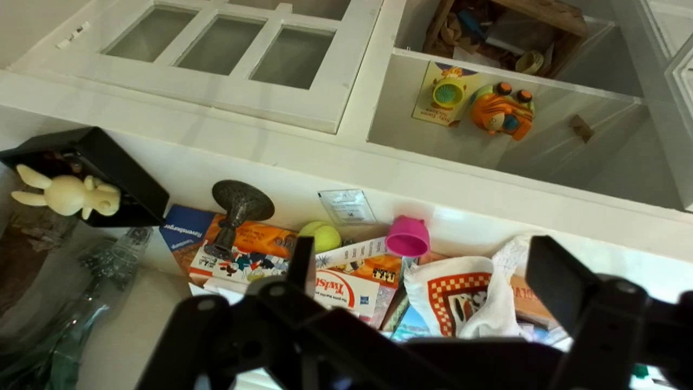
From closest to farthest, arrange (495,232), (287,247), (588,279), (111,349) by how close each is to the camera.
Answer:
(588,279) < (495,232) < (287,247) < (111,349)

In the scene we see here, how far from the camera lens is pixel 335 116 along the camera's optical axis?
0.566m

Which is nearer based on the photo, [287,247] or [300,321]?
[300,321]

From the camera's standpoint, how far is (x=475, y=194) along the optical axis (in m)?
0.493

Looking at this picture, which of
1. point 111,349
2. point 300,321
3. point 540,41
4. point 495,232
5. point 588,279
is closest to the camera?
point 300,321

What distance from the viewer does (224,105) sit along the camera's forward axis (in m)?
0.576

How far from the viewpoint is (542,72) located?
934mm

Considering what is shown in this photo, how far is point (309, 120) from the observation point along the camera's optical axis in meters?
0.561

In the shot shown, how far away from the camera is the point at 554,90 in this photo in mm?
746

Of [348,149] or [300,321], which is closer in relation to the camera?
[300,321]

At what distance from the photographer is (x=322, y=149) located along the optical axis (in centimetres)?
52.0

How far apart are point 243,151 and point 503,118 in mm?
499

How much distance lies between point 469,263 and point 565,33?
0.651 meters

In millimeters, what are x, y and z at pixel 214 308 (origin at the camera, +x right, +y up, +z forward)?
(-35, -29, 105)

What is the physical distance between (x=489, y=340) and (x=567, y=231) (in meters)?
0.439

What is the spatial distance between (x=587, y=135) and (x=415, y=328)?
0.514m

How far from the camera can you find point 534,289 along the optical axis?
0.512 ft

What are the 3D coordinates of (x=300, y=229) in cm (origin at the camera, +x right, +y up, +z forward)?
(-7.4, -4.7, 59.6)

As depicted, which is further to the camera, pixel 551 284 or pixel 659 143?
pixel 659 143

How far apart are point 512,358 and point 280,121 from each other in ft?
1.700

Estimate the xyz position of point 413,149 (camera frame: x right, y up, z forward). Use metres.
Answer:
(0.151, 0.115, 0.941)

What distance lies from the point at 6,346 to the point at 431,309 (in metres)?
0.666

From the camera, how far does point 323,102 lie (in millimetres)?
586
